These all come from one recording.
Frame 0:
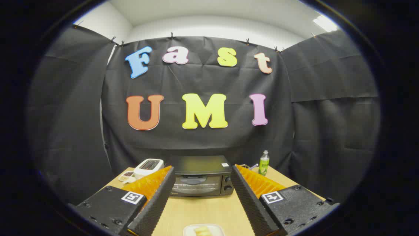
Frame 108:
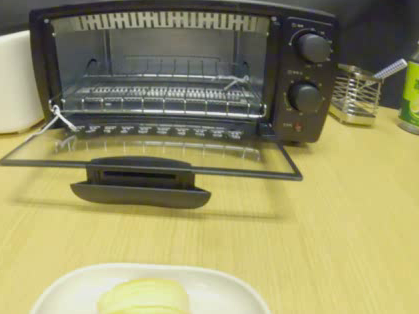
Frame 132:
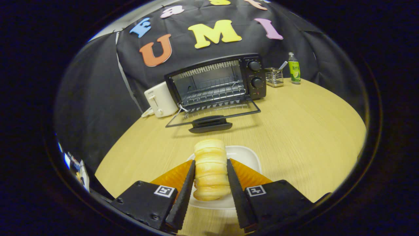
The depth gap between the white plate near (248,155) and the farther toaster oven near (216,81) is 0.337m.
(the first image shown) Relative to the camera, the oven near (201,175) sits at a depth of 0.449m.
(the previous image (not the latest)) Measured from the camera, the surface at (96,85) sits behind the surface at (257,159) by 0.099m.
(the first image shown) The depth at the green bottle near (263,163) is 0.653m.
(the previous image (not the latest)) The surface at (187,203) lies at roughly 0.247m from the camera.
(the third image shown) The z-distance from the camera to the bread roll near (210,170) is 0.115m.
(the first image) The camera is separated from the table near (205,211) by 0.372m.
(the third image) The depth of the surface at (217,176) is 0.109m.
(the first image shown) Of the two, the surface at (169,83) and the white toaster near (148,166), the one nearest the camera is the white toaster near (148,166).
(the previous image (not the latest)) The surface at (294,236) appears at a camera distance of 0.239m.
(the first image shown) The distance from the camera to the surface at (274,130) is 1.017m.
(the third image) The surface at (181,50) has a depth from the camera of 0.594m.
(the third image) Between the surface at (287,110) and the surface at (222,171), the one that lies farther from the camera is the surface at (287,110).
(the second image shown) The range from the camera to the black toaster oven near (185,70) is 0.536m.
